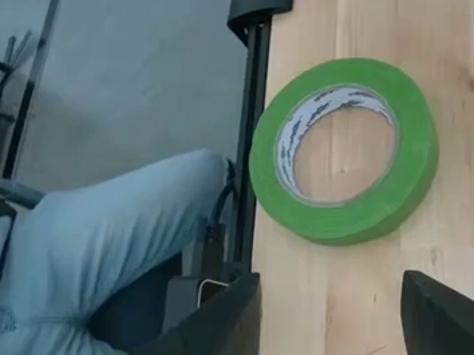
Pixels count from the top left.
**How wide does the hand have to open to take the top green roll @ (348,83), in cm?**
I'd put it at 11.9 cm.

